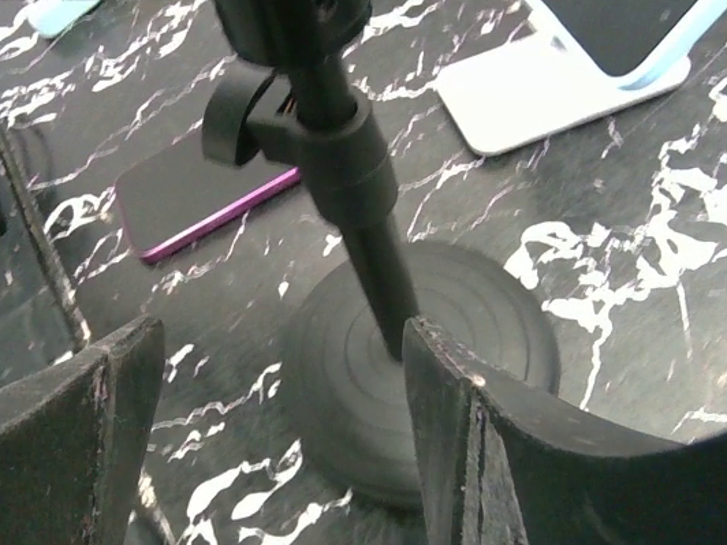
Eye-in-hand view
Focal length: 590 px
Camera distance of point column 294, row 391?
0.252 metres
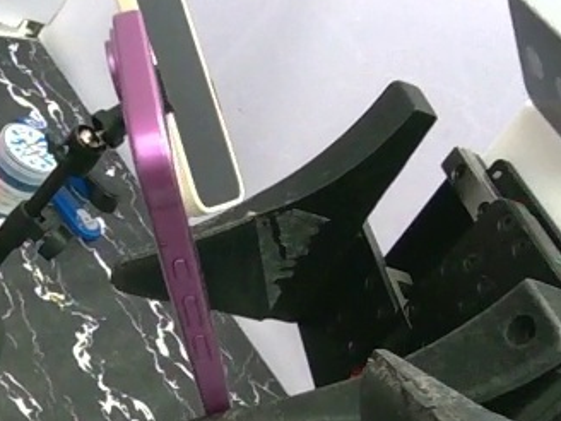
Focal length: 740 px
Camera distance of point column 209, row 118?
0.473 metres
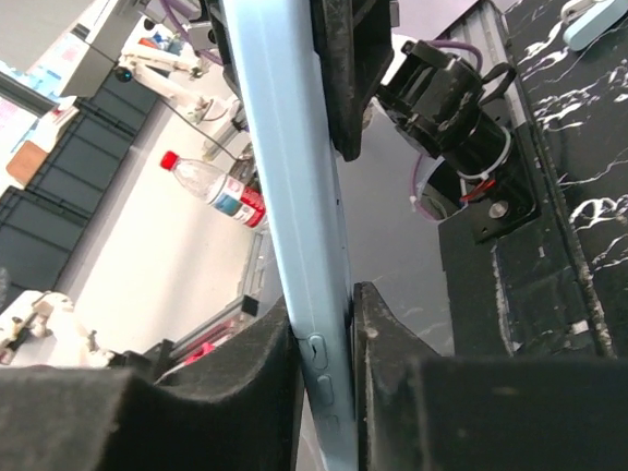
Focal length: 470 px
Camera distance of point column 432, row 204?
0.540 metres
